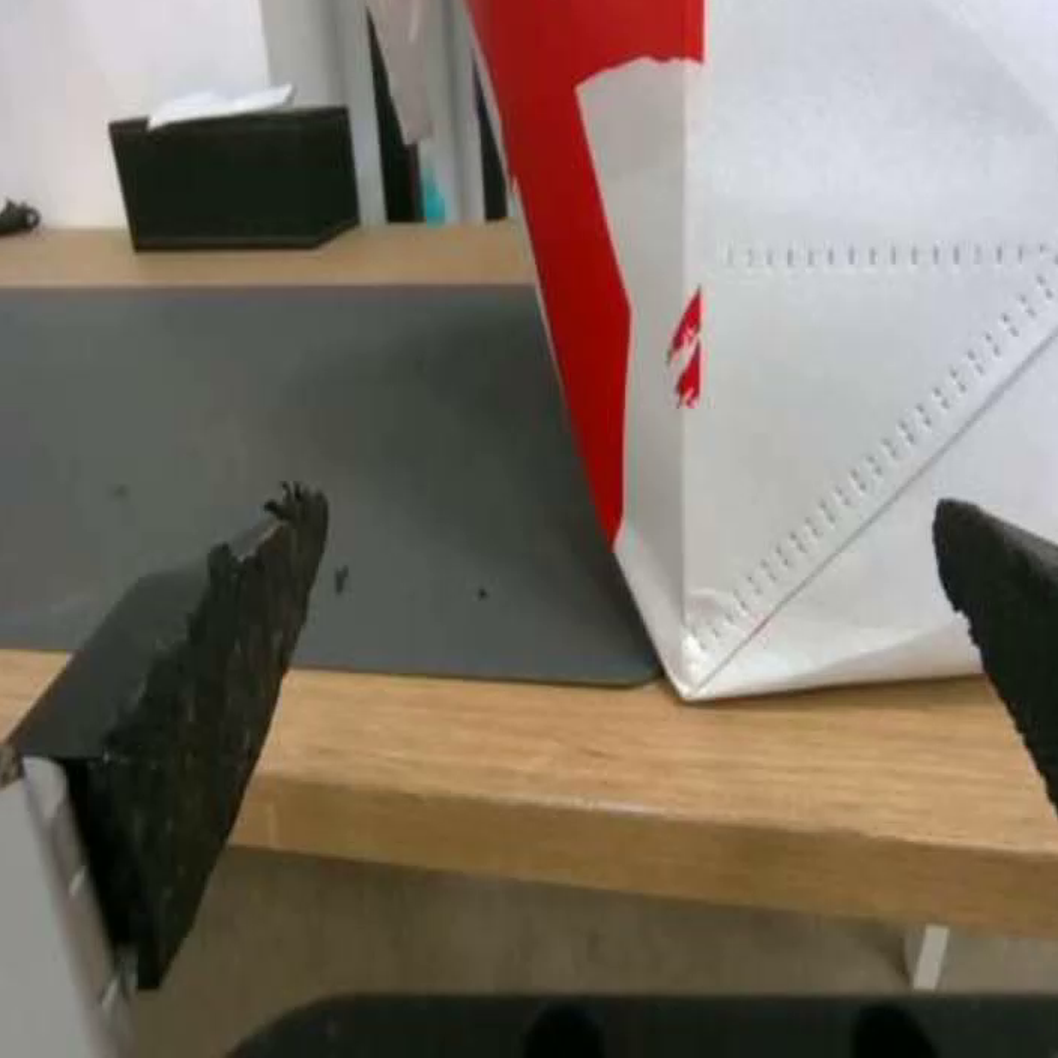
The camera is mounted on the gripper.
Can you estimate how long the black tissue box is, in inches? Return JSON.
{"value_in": 8.9}

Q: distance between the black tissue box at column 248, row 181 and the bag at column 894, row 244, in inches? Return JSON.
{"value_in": 26.5}

